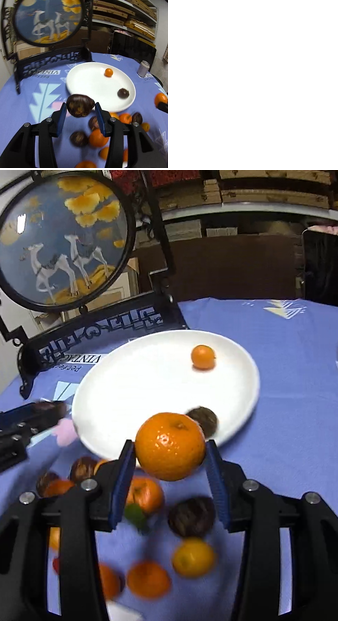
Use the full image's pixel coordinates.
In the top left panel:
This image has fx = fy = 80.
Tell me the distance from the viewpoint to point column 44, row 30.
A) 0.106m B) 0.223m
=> B)
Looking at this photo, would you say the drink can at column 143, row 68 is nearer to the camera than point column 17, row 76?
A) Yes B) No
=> B)
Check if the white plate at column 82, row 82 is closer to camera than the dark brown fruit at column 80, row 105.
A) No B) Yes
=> A)
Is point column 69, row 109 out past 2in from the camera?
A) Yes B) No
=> A)
